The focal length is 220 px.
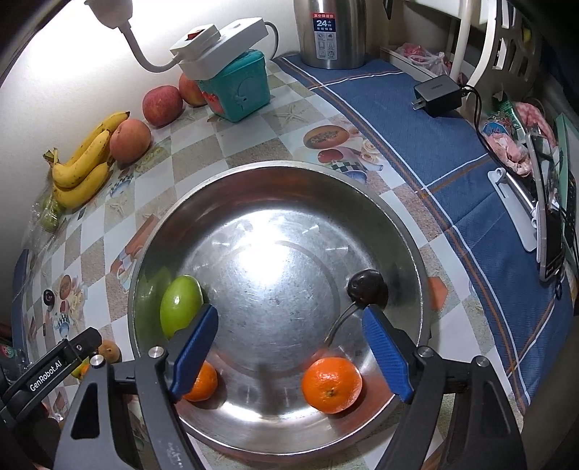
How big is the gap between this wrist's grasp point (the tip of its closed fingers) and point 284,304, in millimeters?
44

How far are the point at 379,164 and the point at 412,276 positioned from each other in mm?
127

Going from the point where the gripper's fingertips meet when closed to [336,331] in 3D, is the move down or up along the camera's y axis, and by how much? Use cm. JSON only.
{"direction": "down", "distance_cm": 2.7}

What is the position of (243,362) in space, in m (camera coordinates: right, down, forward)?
(-0.036, 0.091, 0.159)

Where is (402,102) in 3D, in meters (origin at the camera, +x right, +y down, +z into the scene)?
(0.169, -0.217, 0.243)

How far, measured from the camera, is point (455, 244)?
6.48 inches

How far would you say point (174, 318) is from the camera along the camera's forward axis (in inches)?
5.73

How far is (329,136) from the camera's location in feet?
0.744

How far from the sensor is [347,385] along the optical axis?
115mm

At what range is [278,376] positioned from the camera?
15.2cm

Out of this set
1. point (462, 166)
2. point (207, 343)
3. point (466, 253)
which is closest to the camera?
point (207, 343)

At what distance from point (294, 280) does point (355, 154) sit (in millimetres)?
146

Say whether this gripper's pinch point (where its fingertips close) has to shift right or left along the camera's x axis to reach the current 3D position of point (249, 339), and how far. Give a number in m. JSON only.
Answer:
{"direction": "left", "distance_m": 0.032}

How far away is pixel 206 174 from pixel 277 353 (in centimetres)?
19.8

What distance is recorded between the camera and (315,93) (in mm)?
264

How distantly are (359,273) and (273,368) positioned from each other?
9.8 centimetres

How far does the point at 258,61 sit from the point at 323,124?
11.8cm

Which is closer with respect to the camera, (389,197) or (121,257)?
(389,197)

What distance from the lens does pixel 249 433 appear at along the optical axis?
12.2 centimetres

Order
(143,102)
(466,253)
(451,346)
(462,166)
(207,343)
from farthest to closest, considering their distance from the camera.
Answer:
1. (143,102)
2. (462,166)
3. (466,253)
4. (451,346)
5. (207,343)

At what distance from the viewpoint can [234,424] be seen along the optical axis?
12.9cm

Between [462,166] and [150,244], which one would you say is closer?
[150,244]

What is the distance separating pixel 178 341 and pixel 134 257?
0.624ft

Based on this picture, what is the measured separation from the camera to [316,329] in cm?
16.2

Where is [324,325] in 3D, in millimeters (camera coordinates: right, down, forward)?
(28, 59, 162)

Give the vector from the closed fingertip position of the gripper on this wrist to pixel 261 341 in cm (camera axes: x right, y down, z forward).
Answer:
(-2.2, 3.7, 3.4)

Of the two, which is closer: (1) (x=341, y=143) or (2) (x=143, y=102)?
(1) (x=341, y=143)
